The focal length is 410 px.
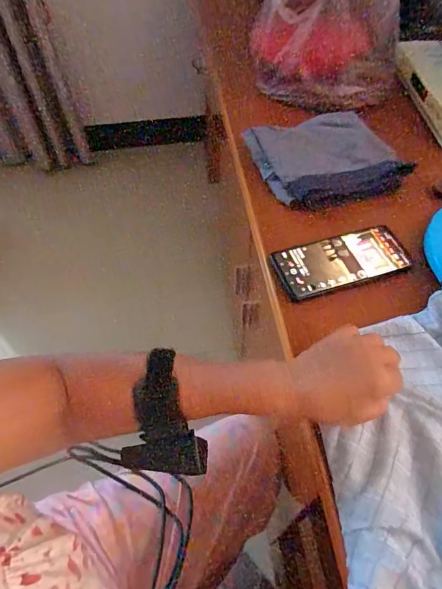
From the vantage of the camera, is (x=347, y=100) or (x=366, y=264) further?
(x=347, y=100)

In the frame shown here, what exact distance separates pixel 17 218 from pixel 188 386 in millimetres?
1257

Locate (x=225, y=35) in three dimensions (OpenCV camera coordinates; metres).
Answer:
(0.008, -0.402, 0.634)

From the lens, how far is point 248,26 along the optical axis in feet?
2.051

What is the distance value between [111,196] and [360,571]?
1.412m

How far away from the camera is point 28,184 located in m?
1.413

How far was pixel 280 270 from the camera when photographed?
48.4cm

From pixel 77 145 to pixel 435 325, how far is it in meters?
1.303

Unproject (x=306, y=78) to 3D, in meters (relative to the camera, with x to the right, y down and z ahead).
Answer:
(0.142, -0.358, 0.676)

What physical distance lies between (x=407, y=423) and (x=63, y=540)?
0.297 m

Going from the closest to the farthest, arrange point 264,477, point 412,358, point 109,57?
1. point 412,358
2. point 264,477
3. point 109,57

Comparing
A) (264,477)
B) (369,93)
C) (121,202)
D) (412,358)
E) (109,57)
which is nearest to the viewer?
(412,358)

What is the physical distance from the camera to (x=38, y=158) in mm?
1476

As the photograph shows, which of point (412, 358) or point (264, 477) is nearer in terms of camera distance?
point (412, 358)

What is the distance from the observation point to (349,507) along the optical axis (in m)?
0.326

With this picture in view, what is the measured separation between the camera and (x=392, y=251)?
49.6 cm

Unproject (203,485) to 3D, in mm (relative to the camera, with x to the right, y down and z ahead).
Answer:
(-23, 245, 523)

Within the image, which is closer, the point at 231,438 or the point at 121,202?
the point at 231,438

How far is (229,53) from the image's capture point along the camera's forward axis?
2.175 feet

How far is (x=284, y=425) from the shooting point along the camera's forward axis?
0.608m

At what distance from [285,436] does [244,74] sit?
0.589m

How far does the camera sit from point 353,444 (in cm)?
35.7

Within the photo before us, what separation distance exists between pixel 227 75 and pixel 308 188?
281 millimetres
